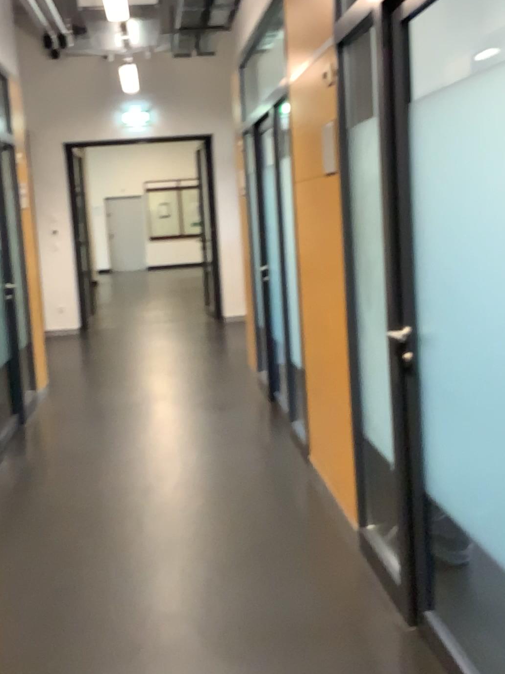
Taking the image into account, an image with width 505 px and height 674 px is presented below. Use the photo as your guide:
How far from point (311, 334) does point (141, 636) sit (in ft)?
4.80

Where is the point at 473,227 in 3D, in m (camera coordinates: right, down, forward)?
(0.55, -0.27, 1.97)

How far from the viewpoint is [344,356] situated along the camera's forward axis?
3.45 meters

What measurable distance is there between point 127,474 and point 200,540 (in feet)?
3.35

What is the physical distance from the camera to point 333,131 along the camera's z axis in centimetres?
315

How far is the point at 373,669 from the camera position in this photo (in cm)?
253

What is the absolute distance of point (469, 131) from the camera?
6.41ft

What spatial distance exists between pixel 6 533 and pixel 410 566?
195cm

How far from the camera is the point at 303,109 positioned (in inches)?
129

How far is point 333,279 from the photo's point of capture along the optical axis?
3.35 m

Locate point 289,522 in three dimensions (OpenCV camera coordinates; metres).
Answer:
(0.17, 0.84, 3.68)

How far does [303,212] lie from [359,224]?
42 cm

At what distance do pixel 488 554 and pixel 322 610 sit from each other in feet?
3.18

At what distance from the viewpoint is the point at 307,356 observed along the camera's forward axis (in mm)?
3631

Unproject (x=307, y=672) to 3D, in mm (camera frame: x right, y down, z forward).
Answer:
(169, 1036, 2518)

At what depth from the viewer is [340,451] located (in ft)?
11.8

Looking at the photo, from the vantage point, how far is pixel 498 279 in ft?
5.99
